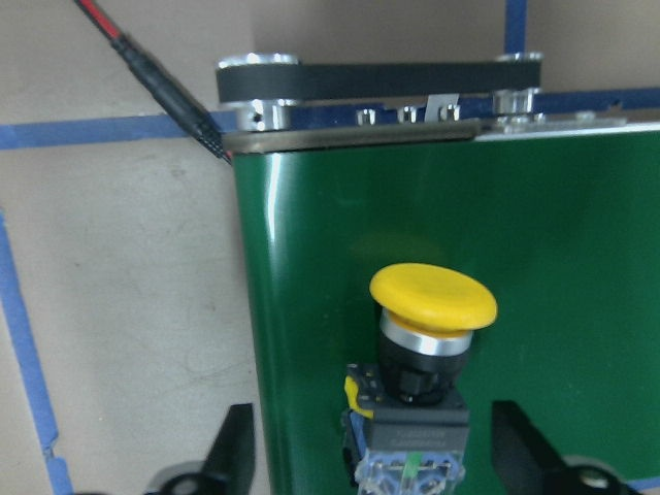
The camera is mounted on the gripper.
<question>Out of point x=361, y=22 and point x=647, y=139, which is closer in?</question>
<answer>Point x=647, y=139.</answer>
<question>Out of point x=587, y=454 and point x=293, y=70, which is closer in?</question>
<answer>Point x=293, y=70.</answer>
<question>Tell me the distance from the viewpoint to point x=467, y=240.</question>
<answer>165 millimeters.</answer>
